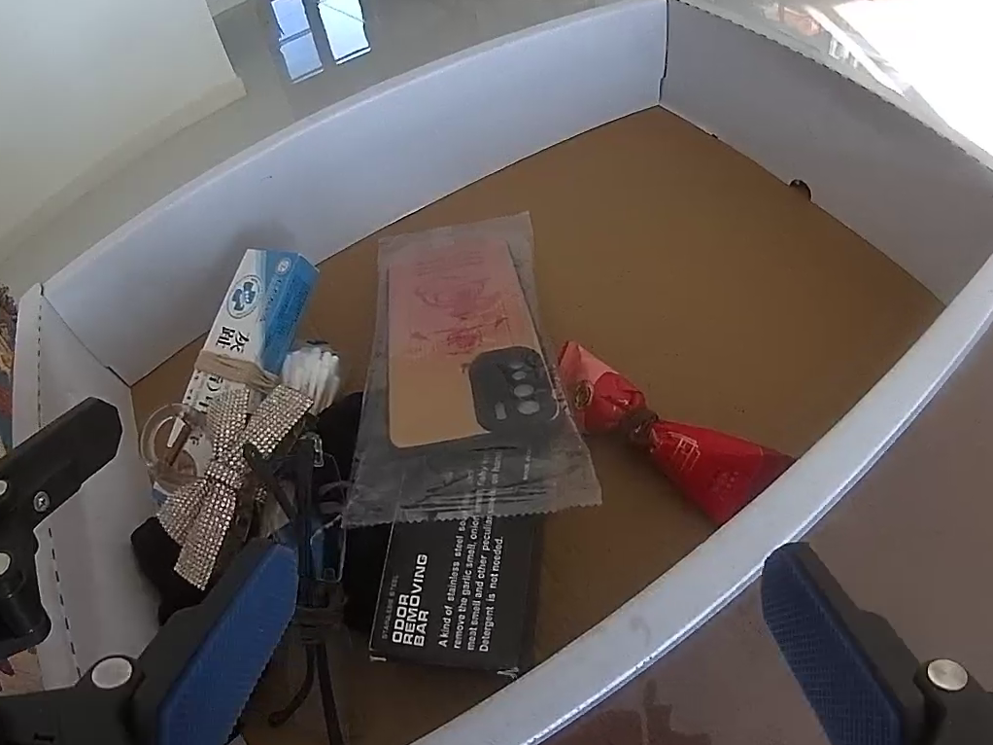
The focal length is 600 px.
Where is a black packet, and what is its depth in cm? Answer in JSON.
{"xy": [461, 591], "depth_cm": 22.1}
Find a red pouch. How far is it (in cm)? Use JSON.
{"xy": [669, 442], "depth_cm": 26.6}
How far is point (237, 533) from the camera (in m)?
0.232
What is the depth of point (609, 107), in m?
0.406
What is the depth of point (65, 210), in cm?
173.0
